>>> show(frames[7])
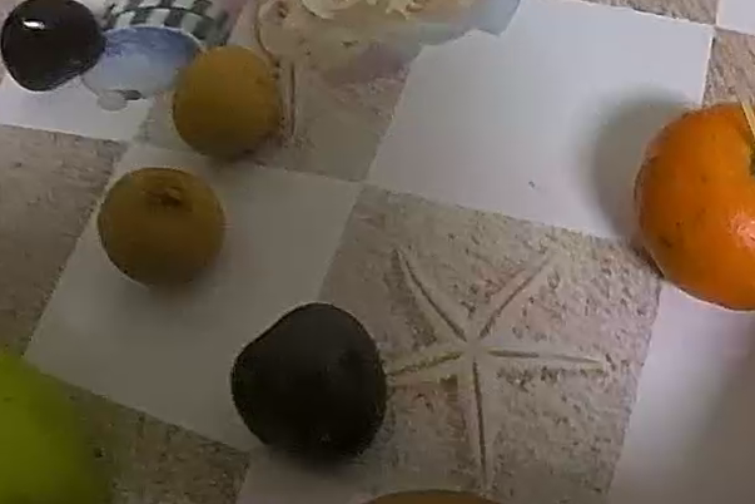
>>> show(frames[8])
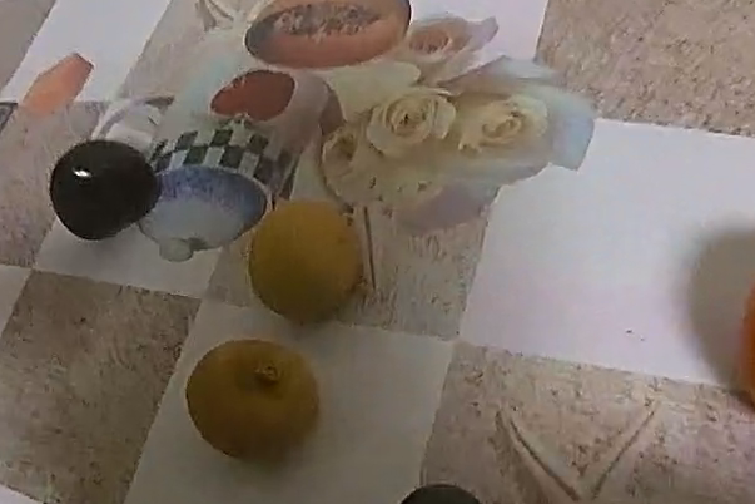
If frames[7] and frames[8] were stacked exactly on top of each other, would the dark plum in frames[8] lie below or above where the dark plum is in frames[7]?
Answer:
Above.
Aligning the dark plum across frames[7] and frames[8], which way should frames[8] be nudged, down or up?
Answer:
Down.
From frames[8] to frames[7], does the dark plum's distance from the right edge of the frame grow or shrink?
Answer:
Shrink.
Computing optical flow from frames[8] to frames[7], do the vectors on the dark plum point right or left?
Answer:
Right.
